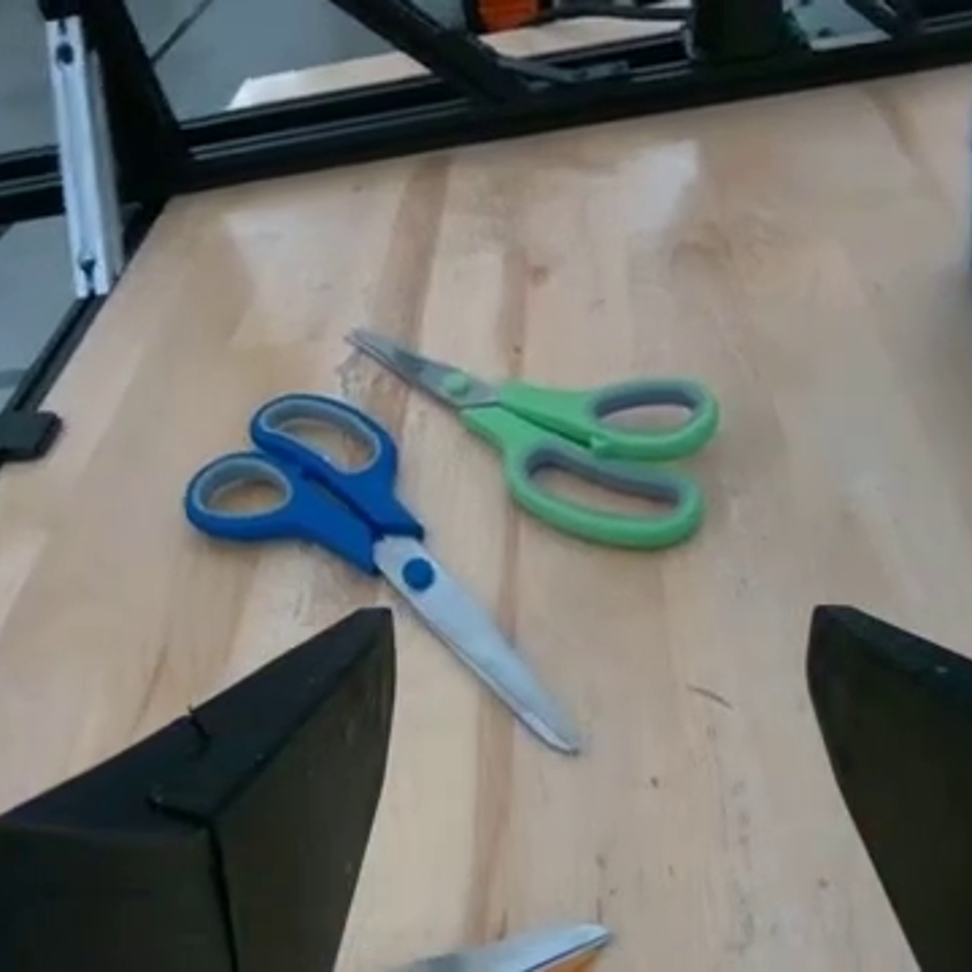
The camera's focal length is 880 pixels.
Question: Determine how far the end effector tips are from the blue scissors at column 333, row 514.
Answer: 21.4 cm

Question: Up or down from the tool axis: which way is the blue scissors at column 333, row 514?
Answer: down

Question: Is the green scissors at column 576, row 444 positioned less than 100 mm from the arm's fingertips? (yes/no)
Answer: no

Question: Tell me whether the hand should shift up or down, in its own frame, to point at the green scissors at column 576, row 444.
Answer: down

